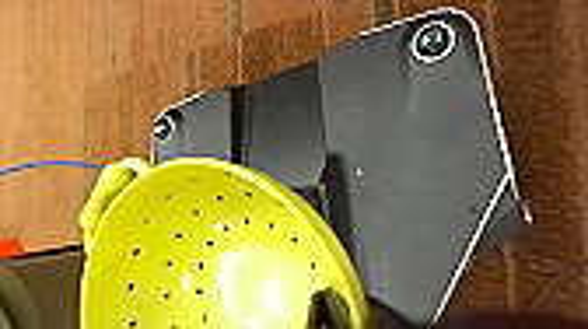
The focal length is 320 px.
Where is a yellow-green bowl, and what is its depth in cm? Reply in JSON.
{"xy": [215, 250], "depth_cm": 15.7}
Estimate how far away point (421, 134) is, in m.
0.417
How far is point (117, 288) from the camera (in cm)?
13.8
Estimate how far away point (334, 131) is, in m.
0.472
